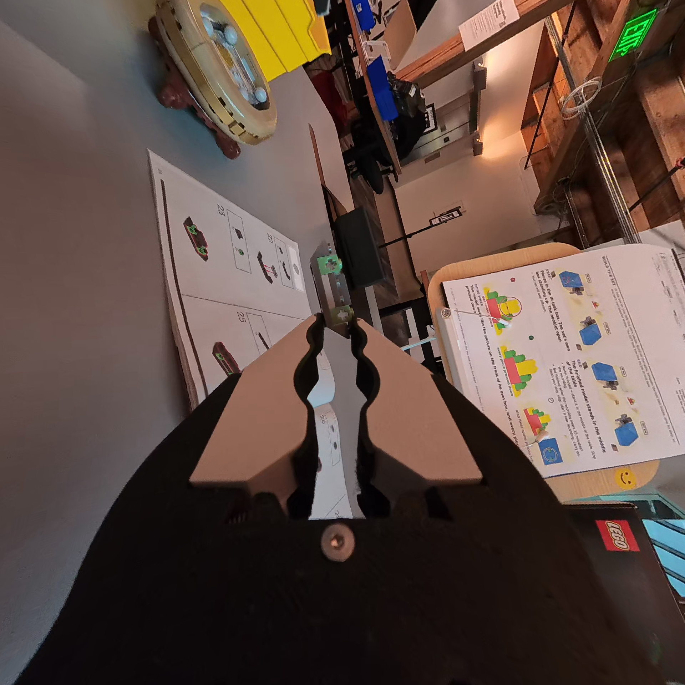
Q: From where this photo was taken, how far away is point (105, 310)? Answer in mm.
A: about 144 millimetres
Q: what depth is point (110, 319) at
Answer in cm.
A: about 14.5 centimetres
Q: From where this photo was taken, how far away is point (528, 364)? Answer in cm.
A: about 39.4 centimetres
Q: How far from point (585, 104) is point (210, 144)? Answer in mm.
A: about 5088 millimetres
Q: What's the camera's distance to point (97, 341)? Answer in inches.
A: about 5.4 inches
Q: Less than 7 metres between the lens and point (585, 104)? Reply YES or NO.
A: YES
